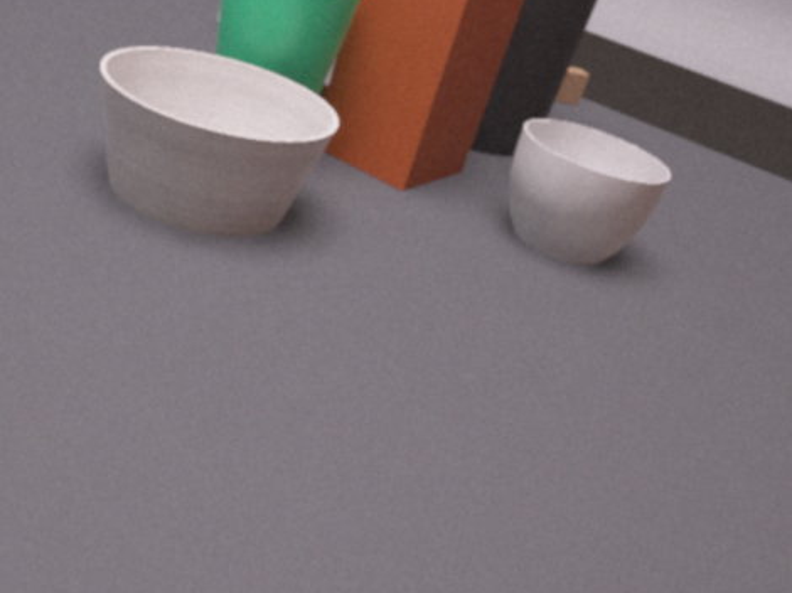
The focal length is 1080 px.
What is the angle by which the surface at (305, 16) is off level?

83°.

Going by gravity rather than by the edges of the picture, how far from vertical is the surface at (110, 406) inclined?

90°.

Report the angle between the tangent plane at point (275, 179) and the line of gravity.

14°.

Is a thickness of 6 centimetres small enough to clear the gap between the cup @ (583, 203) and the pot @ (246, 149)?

Yes.

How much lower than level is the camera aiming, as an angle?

25°.

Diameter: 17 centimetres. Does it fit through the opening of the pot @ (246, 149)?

No.

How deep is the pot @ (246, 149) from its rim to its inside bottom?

6 centimetres.

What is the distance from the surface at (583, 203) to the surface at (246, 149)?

20 centimetres.

